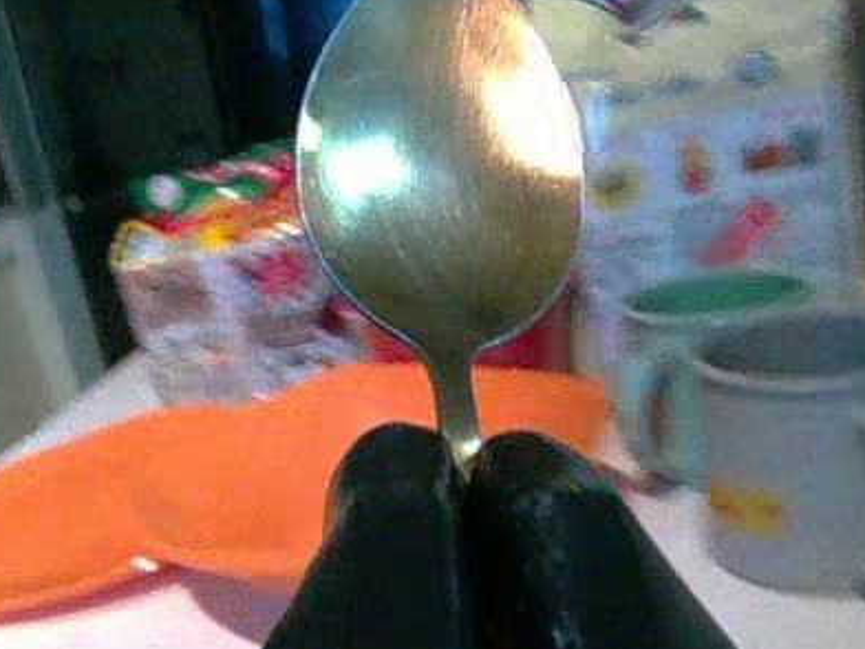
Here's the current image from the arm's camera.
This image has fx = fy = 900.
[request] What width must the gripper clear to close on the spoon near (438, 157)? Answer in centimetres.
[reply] 4.2 centimetres
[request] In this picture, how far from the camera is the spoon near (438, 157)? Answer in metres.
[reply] 0.122 metres
